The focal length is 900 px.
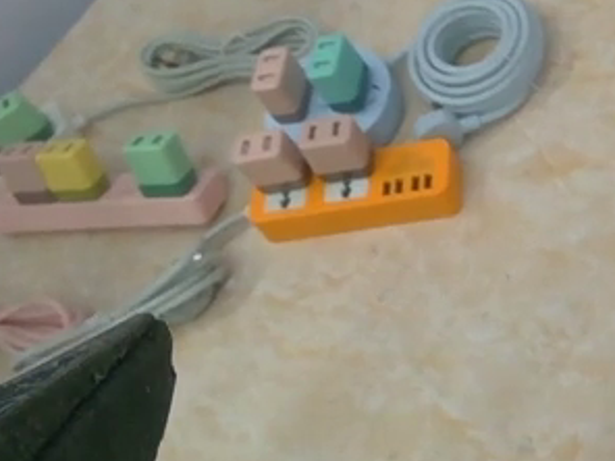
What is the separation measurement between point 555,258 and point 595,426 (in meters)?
0.12

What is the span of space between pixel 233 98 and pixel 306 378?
0.933 feet

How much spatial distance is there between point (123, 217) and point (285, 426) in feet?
0.76

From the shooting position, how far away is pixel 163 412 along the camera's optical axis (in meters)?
0.15

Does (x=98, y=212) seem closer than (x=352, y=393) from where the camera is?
No

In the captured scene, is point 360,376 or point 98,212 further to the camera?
point 98,212

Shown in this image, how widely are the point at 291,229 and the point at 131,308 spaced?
0.13 m

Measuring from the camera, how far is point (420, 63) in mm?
672

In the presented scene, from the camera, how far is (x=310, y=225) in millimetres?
674

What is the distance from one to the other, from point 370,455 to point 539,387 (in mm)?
117

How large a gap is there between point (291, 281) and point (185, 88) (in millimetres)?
235

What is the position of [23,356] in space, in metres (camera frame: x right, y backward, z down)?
(-0.208, -0.726, 0.094)

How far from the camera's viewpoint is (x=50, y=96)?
921 mm

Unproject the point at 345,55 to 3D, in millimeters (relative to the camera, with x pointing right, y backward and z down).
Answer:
(30, -664, -129)

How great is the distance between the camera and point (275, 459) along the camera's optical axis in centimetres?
61.1

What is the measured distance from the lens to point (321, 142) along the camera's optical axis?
627 millimetres

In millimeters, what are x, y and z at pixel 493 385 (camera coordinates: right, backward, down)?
(119, -563, 98)

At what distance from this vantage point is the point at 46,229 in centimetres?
79.5

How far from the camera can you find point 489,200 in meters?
0.63

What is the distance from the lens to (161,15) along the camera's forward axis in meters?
0.91
